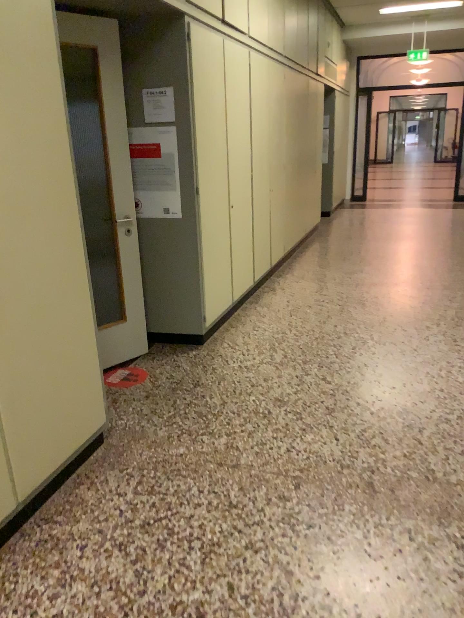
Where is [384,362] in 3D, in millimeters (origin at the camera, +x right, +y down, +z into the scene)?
(1037, 406, 3465)

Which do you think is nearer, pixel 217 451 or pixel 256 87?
pixel 217 451

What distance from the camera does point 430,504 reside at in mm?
2131

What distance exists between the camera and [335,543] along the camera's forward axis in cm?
195

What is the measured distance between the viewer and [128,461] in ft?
8.09

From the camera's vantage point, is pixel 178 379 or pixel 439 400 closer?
pixel 439 400

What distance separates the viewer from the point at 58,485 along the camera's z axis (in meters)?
2.25

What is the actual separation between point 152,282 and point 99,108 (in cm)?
122

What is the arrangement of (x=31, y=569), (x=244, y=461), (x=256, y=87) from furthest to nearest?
(x=256, y=87) > (x=244, y=461) > (x=31, y=569)

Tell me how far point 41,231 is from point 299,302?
3.09 m

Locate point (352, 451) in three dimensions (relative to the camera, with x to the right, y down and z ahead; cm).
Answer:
(60, 73, 250)

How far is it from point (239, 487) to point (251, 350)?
5.03ft

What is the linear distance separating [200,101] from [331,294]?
2258 mm

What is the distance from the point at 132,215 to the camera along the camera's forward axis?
134 inches

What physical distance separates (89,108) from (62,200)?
1.68 m

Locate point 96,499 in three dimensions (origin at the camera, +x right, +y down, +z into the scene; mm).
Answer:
(-577, 849, 2199)

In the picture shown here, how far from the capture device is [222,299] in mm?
4129

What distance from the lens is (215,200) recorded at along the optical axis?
12.2 ft

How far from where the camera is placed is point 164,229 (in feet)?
11.7

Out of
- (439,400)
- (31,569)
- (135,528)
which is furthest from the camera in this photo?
(439,400)

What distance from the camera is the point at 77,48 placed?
10.4ft

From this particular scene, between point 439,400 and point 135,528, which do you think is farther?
point 439,400

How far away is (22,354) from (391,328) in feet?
9.68
